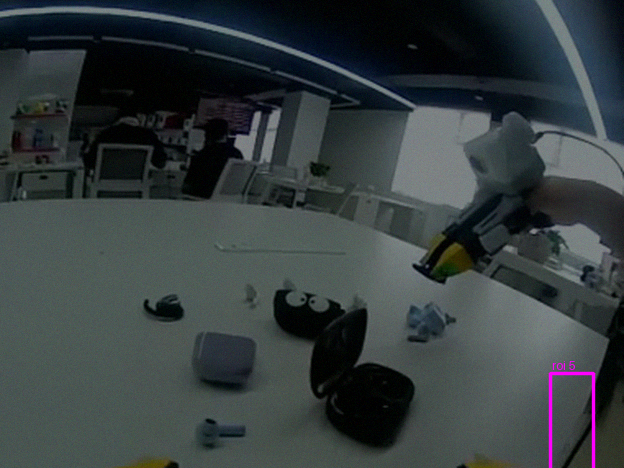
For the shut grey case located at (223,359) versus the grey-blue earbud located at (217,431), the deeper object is the shut grey case.
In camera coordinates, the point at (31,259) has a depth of 0.386m.
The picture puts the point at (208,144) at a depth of 2.633m.
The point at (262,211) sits 1.132m from the camera.
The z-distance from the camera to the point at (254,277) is 0.496m.
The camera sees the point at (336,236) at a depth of 0.958m.
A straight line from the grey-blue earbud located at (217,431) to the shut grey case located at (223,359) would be 0.065m long.
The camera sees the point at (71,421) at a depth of 0.156m.
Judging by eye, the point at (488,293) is 0.715m from the camera.
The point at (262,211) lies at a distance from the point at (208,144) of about 1.766m.
